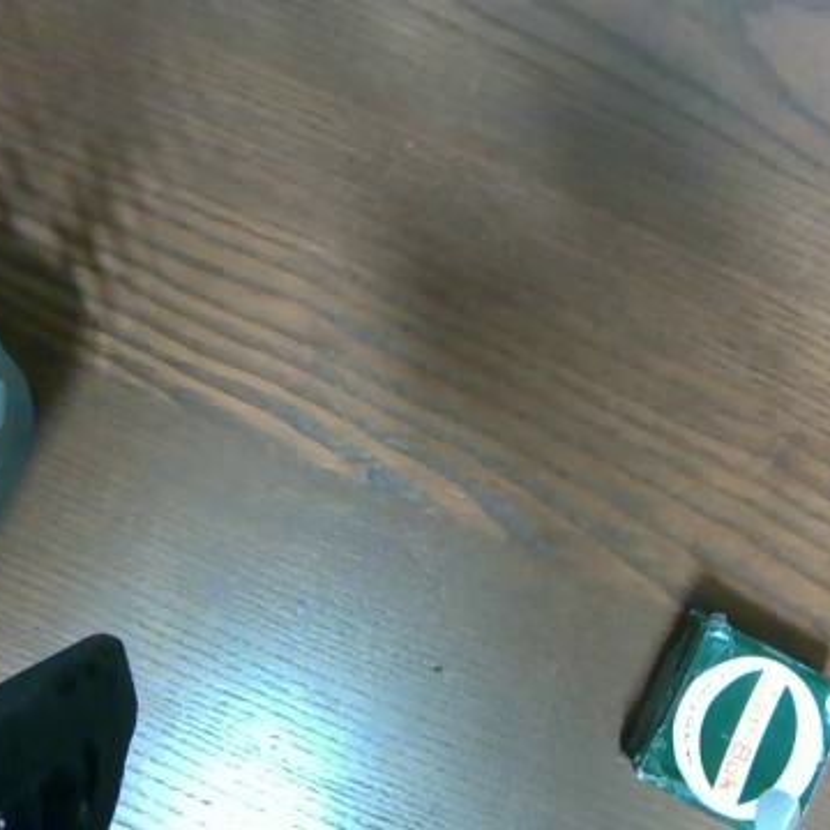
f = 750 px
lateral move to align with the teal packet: Right: 87 millimetres.
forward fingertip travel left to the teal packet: 118 millimetres.
